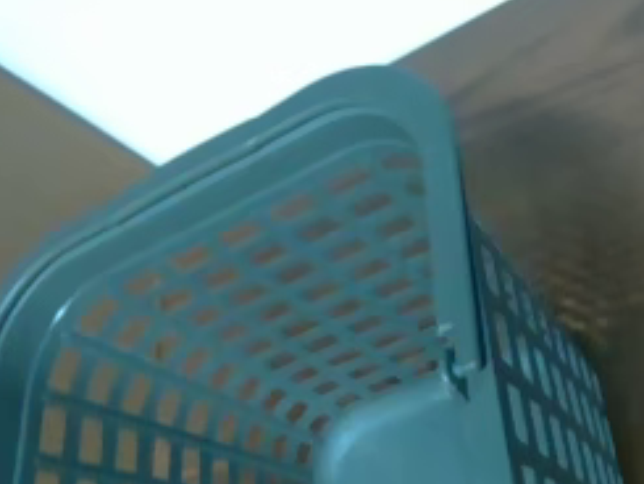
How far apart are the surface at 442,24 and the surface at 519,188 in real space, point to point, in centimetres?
Approx. 21.1 centimetres
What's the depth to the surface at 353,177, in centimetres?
Approx. 43.2 centimetres
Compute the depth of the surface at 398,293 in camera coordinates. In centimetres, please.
Approx. 51.3 centimetres
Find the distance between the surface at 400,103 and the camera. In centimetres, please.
Approx. 37.3 centimetres
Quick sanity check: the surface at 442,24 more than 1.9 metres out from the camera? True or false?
False
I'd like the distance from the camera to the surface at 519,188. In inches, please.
Approx. 26.2 inches
